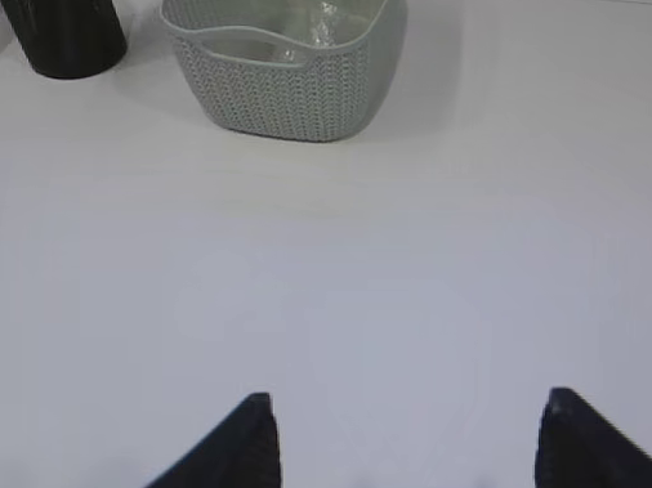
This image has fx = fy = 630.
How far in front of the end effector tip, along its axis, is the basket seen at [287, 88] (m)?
0.356 meters

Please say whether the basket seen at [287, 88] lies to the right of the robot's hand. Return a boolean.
False

